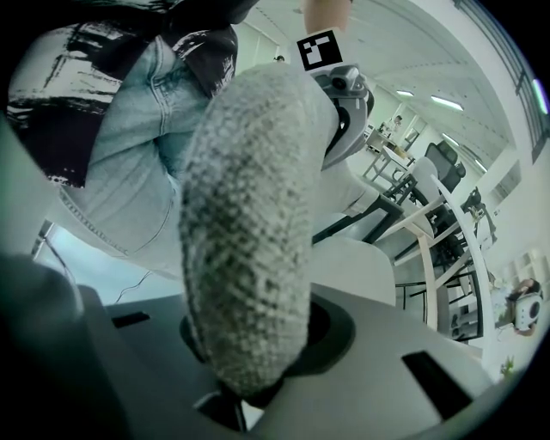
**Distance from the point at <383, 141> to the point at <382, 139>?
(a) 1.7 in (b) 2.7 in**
b

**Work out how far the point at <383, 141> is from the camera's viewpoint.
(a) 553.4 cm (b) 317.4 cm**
b

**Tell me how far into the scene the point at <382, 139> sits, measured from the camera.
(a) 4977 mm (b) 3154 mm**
b

